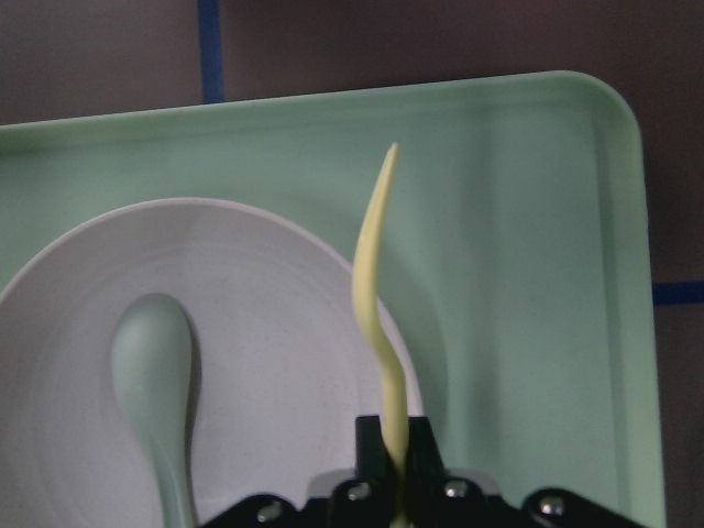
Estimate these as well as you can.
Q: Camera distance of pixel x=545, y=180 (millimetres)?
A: About 227mm
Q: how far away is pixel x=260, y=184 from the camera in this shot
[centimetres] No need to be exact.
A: About 23cm
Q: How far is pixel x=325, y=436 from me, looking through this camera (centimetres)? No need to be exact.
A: About 23cm
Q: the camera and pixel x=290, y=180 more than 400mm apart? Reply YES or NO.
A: NO
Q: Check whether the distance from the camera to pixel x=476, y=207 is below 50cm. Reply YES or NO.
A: YES
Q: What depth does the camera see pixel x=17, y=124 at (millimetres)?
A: About 233mm
